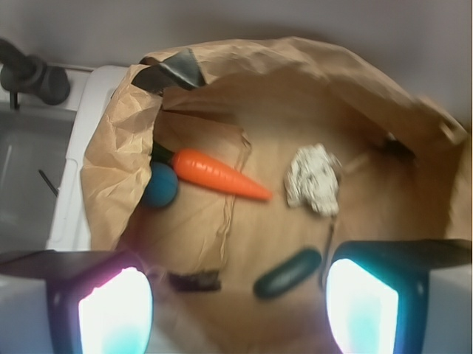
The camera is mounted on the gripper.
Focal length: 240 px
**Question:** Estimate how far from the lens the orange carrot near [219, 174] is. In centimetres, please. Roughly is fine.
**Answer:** Approximately 22 cm.

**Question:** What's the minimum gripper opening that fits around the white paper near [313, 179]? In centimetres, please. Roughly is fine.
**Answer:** It measures about 5 cm.

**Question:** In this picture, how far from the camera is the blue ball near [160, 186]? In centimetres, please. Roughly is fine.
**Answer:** Looks like 20 cm.

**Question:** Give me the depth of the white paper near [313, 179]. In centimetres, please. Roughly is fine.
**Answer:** Maybe 21 cm.

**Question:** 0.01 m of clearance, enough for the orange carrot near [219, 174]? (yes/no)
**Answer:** No

